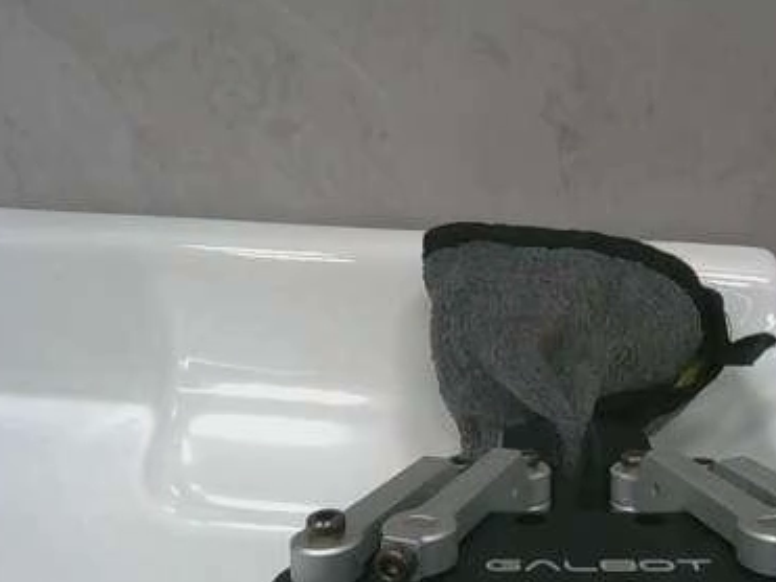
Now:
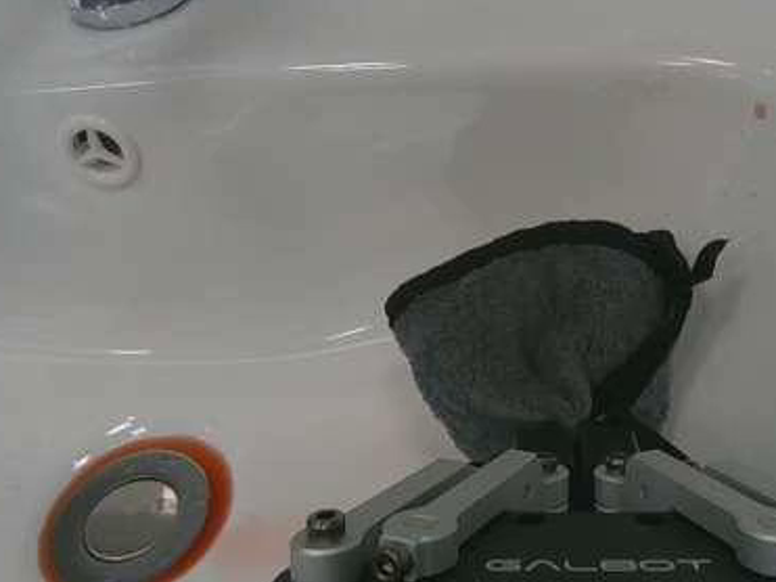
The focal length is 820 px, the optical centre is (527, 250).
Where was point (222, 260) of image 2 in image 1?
out of view
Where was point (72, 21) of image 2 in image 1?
out of view
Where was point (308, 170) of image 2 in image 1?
out of view
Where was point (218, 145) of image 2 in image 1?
out of view
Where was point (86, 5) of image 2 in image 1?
out of view
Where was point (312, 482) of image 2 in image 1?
out of view
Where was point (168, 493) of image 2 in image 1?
out of view
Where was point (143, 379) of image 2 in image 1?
out of view
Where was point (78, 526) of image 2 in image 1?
out of view
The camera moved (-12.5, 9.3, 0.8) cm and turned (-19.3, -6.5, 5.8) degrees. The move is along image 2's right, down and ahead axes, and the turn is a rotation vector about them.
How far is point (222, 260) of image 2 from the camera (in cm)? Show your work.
Same point in image 1: out of view, so can't triangulate
Depth by eye ≈ 31.4 cm
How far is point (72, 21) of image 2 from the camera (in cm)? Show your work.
Same point in image 1: out of view, so can't triangulate
Depth by eye ≈ 31.9 cm
